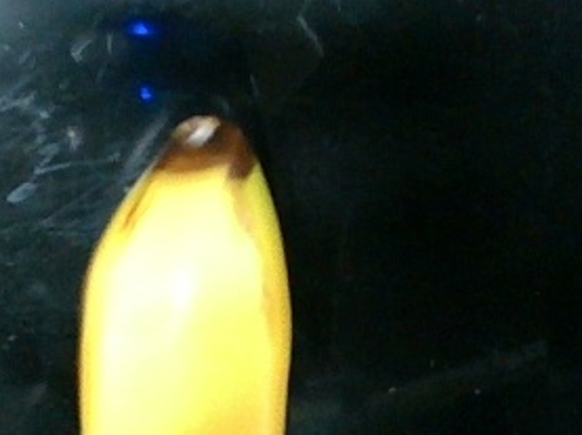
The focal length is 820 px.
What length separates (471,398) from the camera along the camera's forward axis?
0.174m

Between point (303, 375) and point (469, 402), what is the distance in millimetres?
37

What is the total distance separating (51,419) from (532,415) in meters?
0.103

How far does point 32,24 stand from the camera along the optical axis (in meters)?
0.141

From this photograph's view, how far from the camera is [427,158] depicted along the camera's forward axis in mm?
157

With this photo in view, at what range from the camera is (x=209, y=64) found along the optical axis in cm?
14.7

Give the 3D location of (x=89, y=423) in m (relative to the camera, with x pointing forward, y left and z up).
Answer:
(0.130, 0.033, -0.034)

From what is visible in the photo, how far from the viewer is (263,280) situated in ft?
0.418

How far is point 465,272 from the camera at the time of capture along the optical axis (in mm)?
165

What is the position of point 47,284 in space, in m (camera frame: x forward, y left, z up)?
(0.155, 0.047, -0.013)

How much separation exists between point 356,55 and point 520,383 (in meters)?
0.078

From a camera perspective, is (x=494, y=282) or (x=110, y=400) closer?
(x=110, y=400)

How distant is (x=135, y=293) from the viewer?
0.123m

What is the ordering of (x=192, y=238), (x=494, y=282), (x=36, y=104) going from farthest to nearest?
(x=494, y=282) → (x=36, y=104) → (x=192, y=238)

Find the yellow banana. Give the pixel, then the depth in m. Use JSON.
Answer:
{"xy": [185, 381], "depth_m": 0.125}

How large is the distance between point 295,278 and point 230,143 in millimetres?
39

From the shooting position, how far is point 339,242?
0.523 ft

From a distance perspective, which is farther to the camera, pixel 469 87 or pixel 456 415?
pixel 456 415
